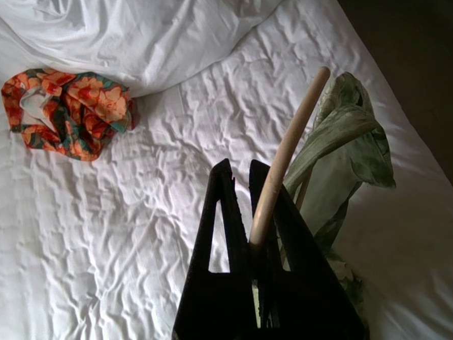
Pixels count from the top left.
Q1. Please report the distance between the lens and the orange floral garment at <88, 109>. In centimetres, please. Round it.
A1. 85cm

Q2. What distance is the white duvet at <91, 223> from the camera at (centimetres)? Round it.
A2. 85cm

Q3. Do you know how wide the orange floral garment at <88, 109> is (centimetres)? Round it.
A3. 22cm

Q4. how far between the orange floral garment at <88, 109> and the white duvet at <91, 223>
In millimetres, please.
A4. 299mm

